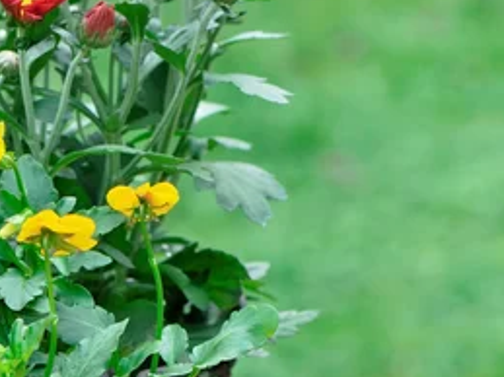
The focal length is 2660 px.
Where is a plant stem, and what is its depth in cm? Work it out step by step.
Pixel: (158, 290)
Edges: (144, 220), (154, 372)
Size in the image = √((154 − 144)² + (372 − 220)²) = 152 px
Actual size ≈ 6.1 cm
Depth = focal length × actual size ÷ size in the image = 2660 × 6.1 ÷ 152 = 106.7 cm
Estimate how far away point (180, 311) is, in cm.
121.2
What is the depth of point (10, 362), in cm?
100.8
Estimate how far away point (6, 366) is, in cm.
100.7
